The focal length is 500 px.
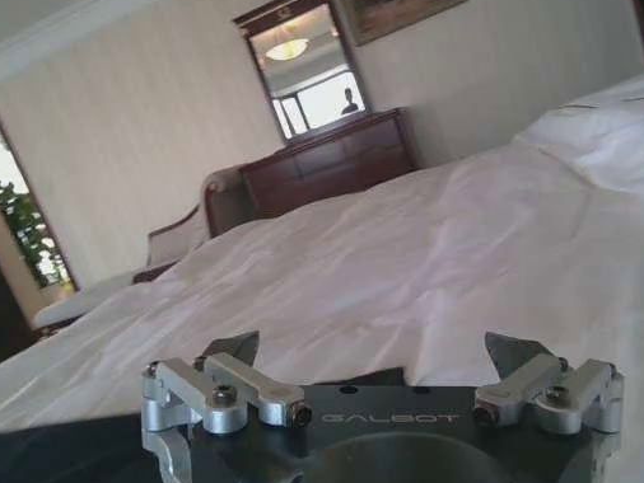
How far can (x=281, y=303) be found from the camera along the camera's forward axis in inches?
27.73

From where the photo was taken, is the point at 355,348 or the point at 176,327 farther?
the point at 176,327

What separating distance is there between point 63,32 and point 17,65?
0.532 meters

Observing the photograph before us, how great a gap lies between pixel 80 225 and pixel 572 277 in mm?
4594

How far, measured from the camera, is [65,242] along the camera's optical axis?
14.702ft

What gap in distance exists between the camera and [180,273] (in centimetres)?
134.5

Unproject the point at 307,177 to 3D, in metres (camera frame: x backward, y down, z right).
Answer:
(-3.291, -0.423, -0.092)

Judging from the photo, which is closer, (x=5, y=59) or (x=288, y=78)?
(x=288, y=78)

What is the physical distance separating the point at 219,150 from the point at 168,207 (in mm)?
673

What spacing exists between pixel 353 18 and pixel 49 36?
2.438 meters

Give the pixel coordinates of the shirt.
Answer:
(50, 473)

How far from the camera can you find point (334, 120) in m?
3.591

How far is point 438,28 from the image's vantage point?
3279mm

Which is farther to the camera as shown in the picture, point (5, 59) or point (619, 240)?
point (5, 59)

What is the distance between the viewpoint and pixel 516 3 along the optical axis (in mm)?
3118

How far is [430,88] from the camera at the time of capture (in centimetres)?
339.6

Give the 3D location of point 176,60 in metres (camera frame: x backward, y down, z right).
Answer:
(-3.791, -1.374, -1.099)

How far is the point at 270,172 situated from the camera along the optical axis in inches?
131.80
